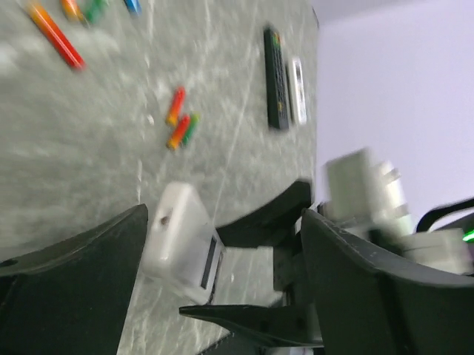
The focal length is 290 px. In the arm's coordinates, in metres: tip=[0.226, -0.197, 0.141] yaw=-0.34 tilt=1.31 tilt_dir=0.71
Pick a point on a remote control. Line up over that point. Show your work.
Remote control: at (277, 109)
Going straight down, the gripper lands at: (183, 213)
Gap right in the picture ~ 0.324 m
Gap up in the picture ~ 0.178 m
Picture right, in the arm's axes = (cos(yaw), sin(yaw)) = (cos(-0.34), sin(-0.34)) = (0.943, -0.333)
Picture up, in the arm's axes = (-sin(yaw), cos(yaw)) = (0.333, 0.943)
Move = gap right * picture right + gap up * picture up = 0.324 * (0.943, -0.333) + 0.178 * (0.333, 0.943) = (0.365, 0.060) m
Target = tip + move = (0.226, -0.197) + (0.365, 0.060) = (0.591, -0.137) m
Length of the move = sqrt(0.365**2 + 0.060**2) = 0.370 m
Already lined up (within 0.02 m)? 0.370 >= 0.02, so no
